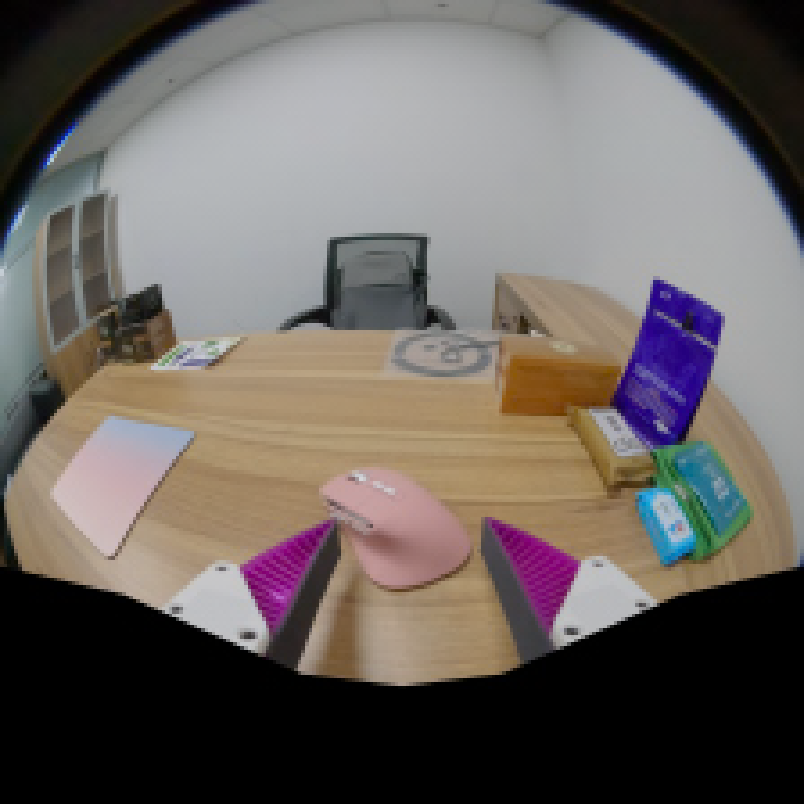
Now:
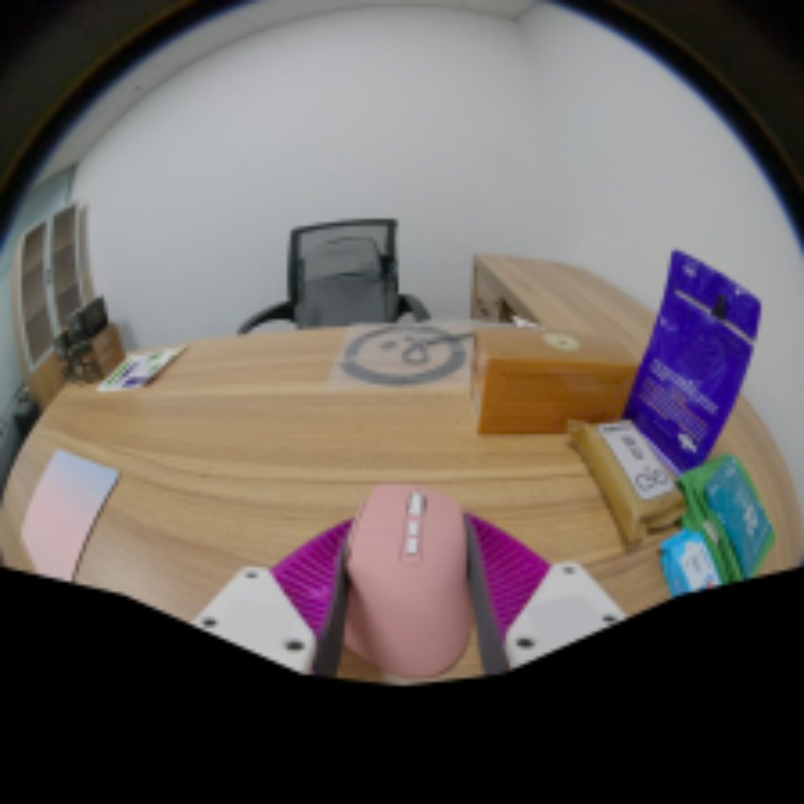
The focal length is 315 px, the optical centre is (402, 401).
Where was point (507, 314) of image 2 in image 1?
[525, 327]
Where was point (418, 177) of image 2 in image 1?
[447, 196]
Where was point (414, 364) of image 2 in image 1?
[450, 362]
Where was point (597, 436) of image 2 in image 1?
[587, 415]
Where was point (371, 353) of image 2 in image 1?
[416, 352]
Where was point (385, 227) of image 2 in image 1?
[418, 243]
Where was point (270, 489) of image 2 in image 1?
[347, 442]
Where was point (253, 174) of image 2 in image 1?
[290, 181]
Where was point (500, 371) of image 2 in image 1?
[518, 366]
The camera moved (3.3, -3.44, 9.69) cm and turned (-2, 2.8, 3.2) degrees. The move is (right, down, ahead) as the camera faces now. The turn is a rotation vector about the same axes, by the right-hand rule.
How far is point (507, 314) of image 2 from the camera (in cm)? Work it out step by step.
Match in image 1: (525, 327)
Lens distortion: too large to triangulate
Depth by eye ≈ 78.7 cm
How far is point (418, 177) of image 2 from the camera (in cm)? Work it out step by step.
Match in image 1: (447, 196)
Lens distortion: too large to triangulate
Depth by eye ≈ 122.0 cm
